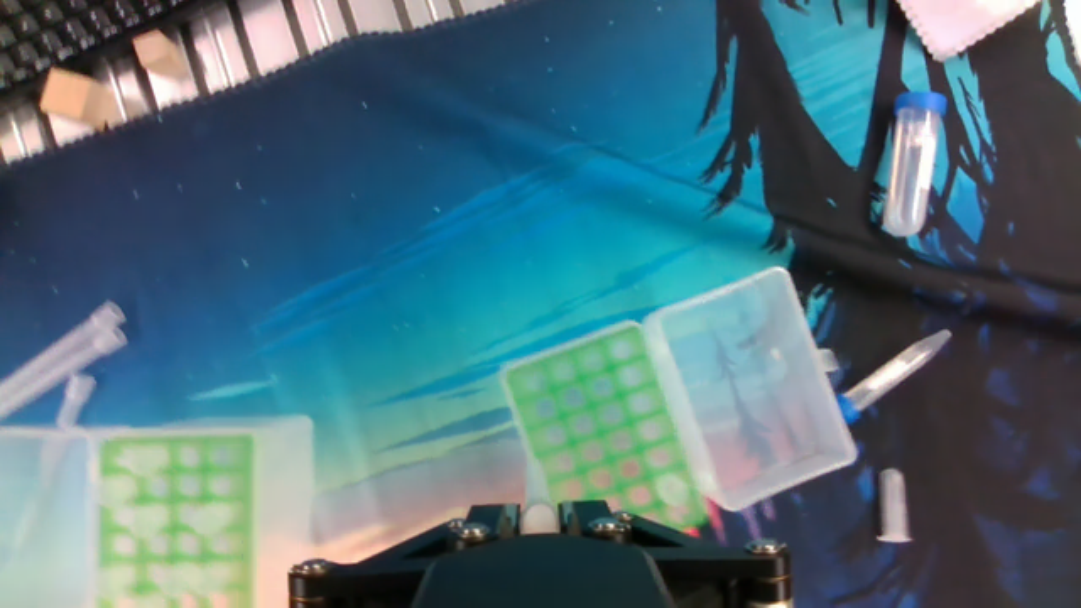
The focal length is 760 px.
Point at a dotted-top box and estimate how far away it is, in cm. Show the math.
Location: (583, 387)
Edge pixels: (541, 465), (671, 420)
Apparent size = sqrt((671 - 541)^2 + (465 - 420)^2) = 138 px
Physical size: about 8.0 cm
Depth = focal length * physical size / apparent size = 760 * 8.0 / 138 = 44.1 cm
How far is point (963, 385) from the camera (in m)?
0.578
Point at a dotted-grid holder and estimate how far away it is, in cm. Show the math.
Location: (174, 549)
Edge pixels: (100, 521), (252, 521)
Apparent size = 252 - 100 = 152 px
Physical size: about 8.3 cm
Depth = focal length * physical size / apparent size = 760 * 8.3 / 152 = 41.5 cm
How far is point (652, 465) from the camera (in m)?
0.439
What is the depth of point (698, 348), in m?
0.576
